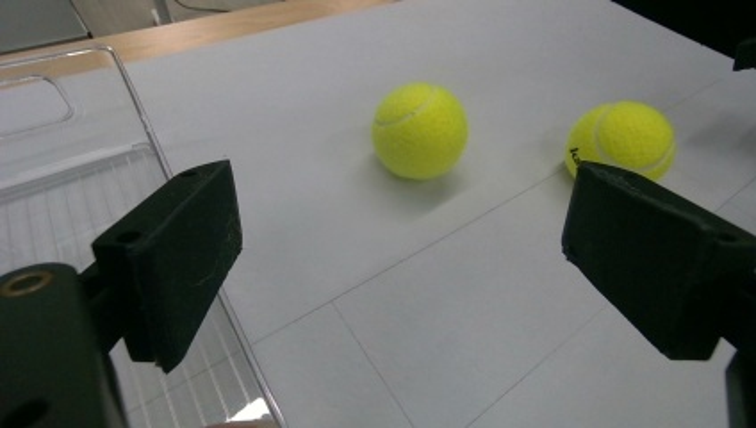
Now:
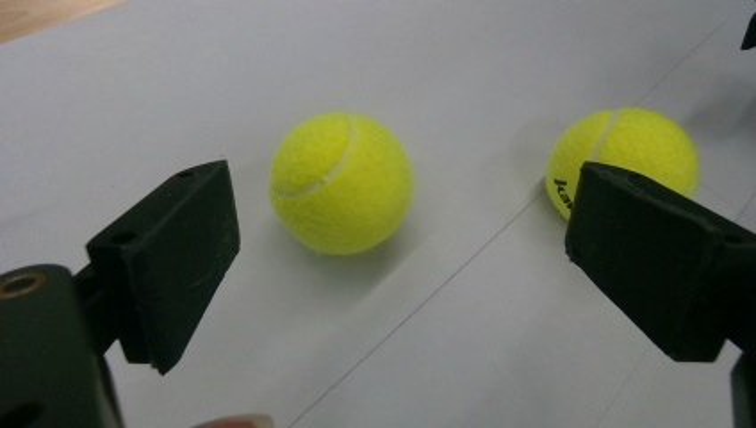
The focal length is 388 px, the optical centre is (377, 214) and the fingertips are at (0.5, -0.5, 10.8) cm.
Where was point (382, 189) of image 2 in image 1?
[450, 124]
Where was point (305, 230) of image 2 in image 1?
[397, 147]
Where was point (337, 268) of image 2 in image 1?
[407, 194]
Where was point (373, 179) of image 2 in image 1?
[445, 116]
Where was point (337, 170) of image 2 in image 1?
[423, 107]
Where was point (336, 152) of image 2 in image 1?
[422, 98]
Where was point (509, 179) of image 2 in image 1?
[536, 158]
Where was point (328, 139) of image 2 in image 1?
[418, 91]
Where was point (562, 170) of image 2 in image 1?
[575, 141]
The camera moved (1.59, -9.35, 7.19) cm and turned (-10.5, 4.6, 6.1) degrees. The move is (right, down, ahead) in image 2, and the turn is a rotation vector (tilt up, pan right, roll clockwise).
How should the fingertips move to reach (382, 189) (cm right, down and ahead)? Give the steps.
Match in image 1: (450, 124)
Lens distortion: small
Corrected for the turn = (450, 124) rotated by (10.5, -4.6, -6.1) degrees = (407, 40)
Parallax in y = 40 − 189 = -149 px
Pixels from centre = 40 − 214 = -174 px
Depth = (focal length × move down − pixels from centre × move ahead) ÷ parallax = (388 × (-9.35) − (-174) × 7.19) ÷ (-149) = (-3627.8 − (-1251.06)) ÷ (-149) = -2376.74 ÷ (-149) = 16.0 cm
Right of the camera = (x − centre x) × depth ÷ focal length = (382 − 377) × 16.0 ÷ 388 = 0.2 cm
Down from the camera = (y − centre y) × depth ÷ focal length = (189 − 214) × 16.0 ÷ 388 = -1.0 cm
From the fingertips = (right, down, depth) − fingertips = (0.2, -1.0, 16.0) − (0.5, -0.5, 10.8) = (-0.3, -0.5, 5.2) cm
Between the fingers? no
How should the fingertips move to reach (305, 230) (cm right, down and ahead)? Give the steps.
Match in image 1: (397, 147)
Lens distortion: small
Corrected for the turn = (397, 147) rotated by (10.5, -4.6, -6.1) degrees = (354, 70)
Parallax in y = 70 − 230 = -160 px
Pixels from centre = 70 − 214 = -144 px
Depth = (focal length × move down − pixels from centre × move ahead) ÷ parallax = (388 × (-9.35) − (-144) × 7.19) ÷ (-160) = (-3627.8 − (-1035.36)) ÷ (-160) = -2592.44 ÷ (-160) = 16.2 cm
Right of the camera = (x − centre x) × depth ÷ focal length = (305 − 377) × 16.2 ÷ 388 = -3.0 cm
Down from the camera = (y − centre y) × depth ÷ focal length = (230 − 214) × 16.2 ÷ 388 = 0.7 cm
From the fingertips = (right, down, depth) − fingertips = (-3.0, 0.7, 16.2) − (0.5, -0.5, 10.8) = (-3.5, 1.2, 5.4) cm
Between the fingers? no
